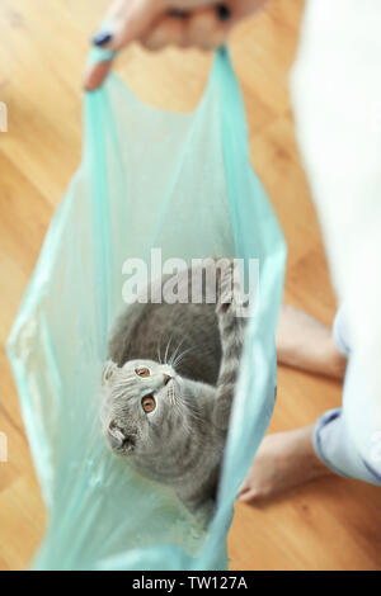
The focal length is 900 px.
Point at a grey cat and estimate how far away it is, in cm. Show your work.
Position in the image: (175, 388)
Edge pixels: (163, 482), (188, 272)
Apparent size = sqrt((188 - 163)^2 + (482 - 272)^2) = 211 px
Real size ≈ 21.2 cm
Distance = focal length * real size / apparent size = 900 * 21.2 / 211 = 90.4 cm
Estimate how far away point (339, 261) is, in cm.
61.5
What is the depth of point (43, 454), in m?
0.763
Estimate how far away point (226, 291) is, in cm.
90.7
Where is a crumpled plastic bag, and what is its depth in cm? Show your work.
Position in the image: (85, 299)
Edge pixels: (100, 566), (222, 48)
Apparent size = sqrt((222 - 100)^2 + (566 - 48)^2) = 532 px
Real size ≈ 49.9 cm
Distance = focal length * real size / apparent size = 900 * 49.9 / 532 = 84.4 cm
